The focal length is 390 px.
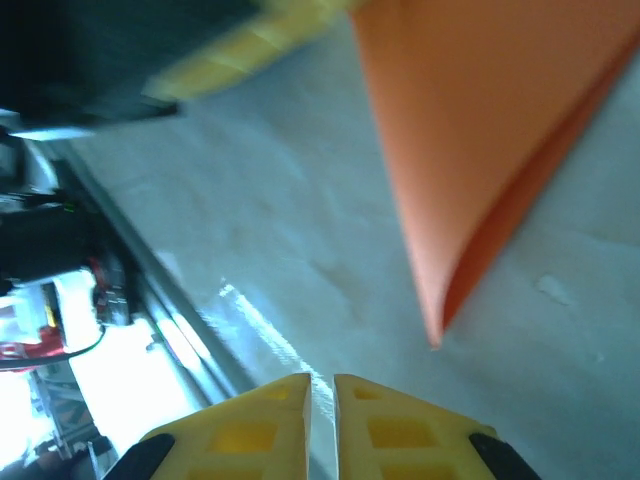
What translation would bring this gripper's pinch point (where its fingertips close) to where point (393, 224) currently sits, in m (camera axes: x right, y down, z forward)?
(0.019, -0.041, 0.011)

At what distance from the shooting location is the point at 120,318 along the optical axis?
0.33 m

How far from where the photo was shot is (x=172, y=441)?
6.2 cm

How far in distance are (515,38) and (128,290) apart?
0.30 m

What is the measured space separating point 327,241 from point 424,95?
0.176ft

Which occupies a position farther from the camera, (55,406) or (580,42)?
(55,406)

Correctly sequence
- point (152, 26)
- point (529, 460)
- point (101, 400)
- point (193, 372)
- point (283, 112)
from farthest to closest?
point (101, 400)
point (193, 372)
point (283, 112)
point (529, 460)
point (152, 26)

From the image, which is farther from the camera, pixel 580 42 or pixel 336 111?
pixel 336 111

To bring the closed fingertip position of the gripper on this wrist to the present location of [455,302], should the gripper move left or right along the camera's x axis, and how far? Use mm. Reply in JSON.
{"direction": "right", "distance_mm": 32}

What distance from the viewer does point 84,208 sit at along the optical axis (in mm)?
341

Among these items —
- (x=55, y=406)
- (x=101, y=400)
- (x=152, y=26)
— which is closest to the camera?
(x=152, y=26)

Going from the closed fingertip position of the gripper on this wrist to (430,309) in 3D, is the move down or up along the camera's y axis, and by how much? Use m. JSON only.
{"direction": "up", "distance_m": 0.018}

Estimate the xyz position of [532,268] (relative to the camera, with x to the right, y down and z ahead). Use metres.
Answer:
(0.043, 0.005, 0.080)

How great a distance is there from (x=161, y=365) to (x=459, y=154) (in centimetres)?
29.1

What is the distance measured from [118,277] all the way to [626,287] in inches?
12.40

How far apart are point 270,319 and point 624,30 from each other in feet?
0.46

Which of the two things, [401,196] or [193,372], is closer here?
[401,196]

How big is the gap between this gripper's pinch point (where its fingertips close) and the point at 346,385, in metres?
0.01

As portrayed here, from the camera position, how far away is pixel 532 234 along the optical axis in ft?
0.26

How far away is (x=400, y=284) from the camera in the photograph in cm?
10.7

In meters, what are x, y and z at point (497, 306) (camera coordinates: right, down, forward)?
(0.040, 0.014, 0.088)

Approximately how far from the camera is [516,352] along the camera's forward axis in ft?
0.28

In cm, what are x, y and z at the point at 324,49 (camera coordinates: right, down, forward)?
(0.1, -5.3, 10.7)

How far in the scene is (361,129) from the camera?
4.10 inches

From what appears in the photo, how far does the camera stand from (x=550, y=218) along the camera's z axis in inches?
2.96

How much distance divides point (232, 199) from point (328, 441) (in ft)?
0.34

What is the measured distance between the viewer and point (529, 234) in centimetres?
7.9
